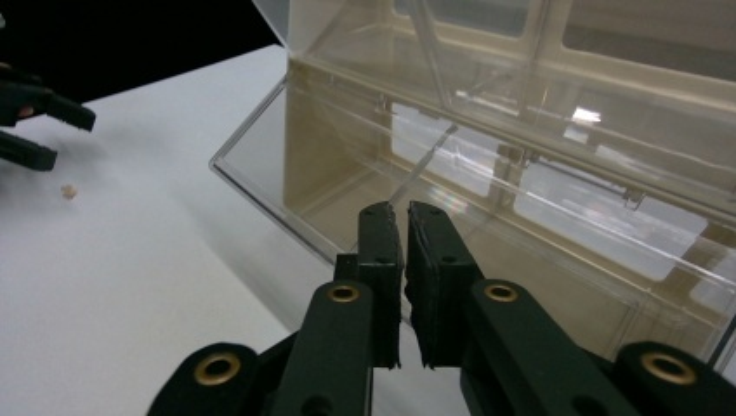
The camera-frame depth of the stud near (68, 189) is 36.1 cm.
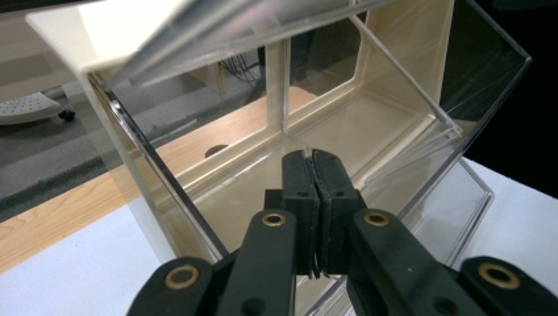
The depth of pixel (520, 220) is 34.6 cm.
